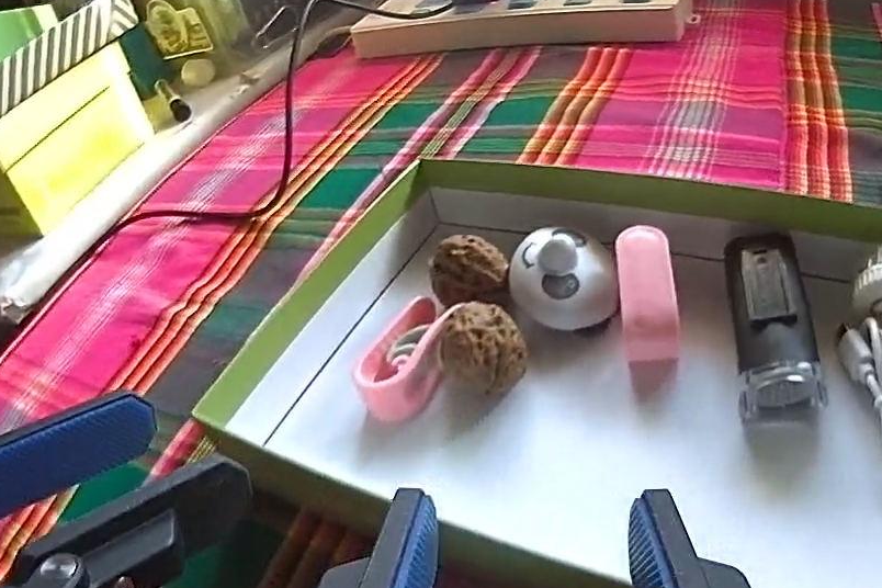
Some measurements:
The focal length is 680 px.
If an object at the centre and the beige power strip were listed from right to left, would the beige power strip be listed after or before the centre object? before
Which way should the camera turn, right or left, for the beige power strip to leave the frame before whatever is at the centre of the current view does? left
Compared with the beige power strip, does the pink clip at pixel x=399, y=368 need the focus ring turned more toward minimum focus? yes
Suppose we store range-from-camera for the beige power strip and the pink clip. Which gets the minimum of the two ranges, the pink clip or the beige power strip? the pink clip
